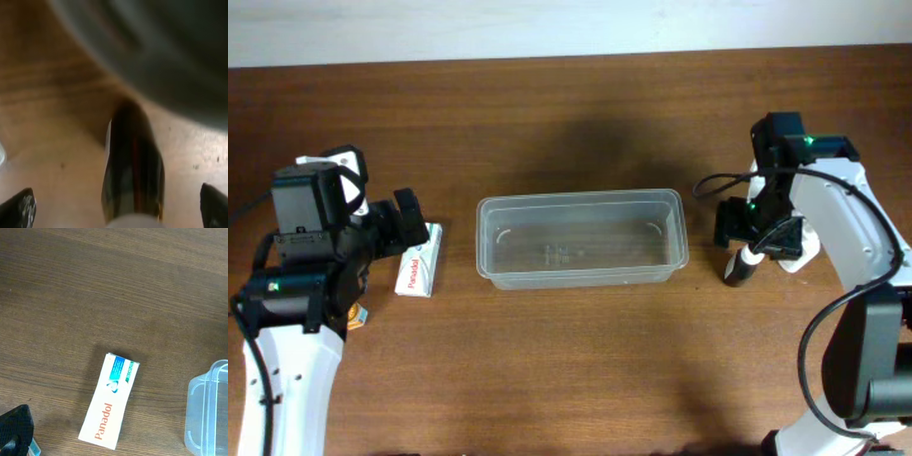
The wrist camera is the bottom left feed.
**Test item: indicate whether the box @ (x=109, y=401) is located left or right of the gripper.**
left

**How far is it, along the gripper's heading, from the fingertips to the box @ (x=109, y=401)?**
roughly 14.6cm

